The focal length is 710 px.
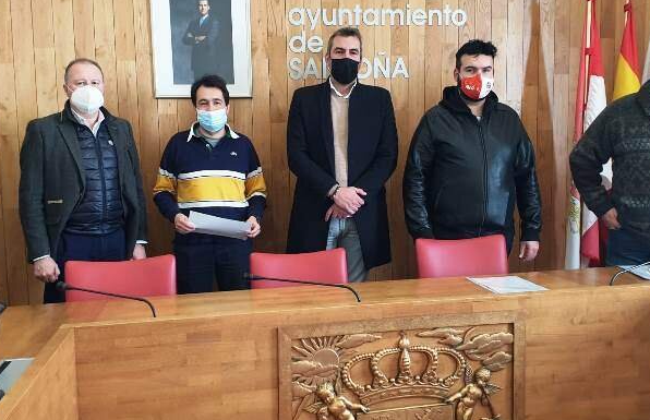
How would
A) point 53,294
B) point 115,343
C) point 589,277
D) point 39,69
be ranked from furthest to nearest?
point 39,69, point 53,294, point 589,277, point 115,343

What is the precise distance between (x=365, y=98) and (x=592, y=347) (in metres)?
1.66

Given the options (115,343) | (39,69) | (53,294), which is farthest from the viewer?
(39,69)

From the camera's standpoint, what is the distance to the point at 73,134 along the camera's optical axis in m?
2.93

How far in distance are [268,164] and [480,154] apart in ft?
3.93

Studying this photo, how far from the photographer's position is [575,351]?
2062 mm

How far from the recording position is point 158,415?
181 cm

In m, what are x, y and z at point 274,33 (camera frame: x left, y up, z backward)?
(0.27, 0.93, -3.78)

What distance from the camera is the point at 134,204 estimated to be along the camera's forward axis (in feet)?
9.90

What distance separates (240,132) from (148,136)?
0.48m

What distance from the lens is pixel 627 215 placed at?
9.23ft

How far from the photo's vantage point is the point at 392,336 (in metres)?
1.96

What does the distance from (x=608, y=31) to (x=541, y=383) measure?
2.79 metres

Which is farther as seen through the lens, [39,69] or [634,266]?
[39,69]

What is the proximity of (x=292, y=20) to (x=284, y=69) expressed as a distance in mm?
259

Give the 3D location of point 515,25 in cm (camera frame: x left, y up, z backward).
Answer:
(-107, 104, -404)

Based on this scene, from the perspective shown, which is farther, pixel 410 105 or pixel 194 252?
pixel 410 105

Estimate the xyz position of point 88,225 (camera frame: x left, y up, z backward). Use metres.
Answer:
(0.98, -0.06, -2.93)

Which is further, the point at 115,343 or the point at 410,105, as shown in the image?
the point at 410,105

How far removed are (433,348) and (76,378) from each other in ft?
3.11

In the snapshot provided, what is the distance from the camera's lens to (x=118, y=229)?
118 inches

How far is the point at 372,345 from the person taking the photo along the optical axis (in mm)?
1944

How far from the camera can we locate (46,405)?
1.47 m
